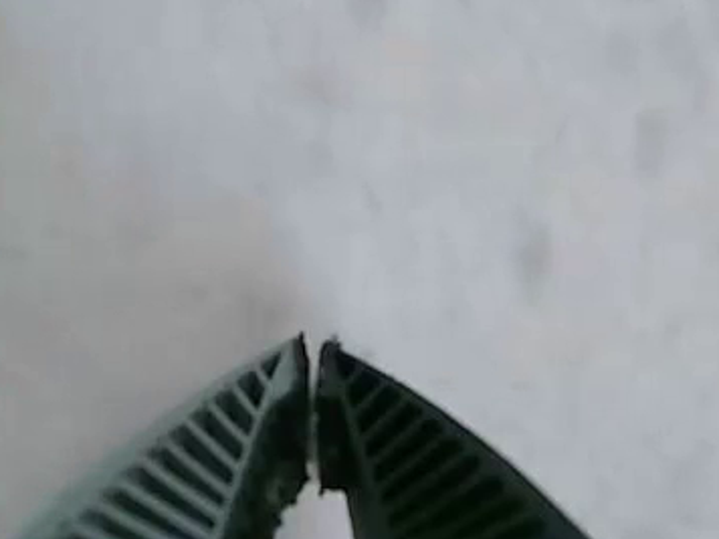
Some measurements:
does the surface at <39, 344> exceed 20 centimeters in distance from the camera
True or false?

false

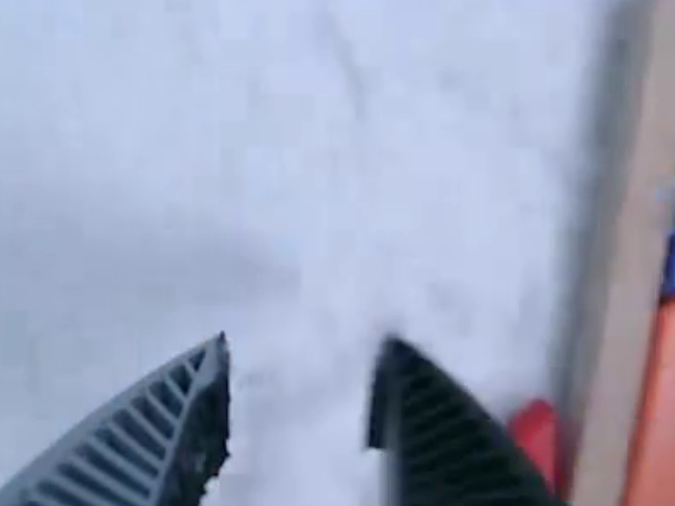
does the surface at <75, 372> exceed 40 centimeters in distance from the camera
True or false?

false

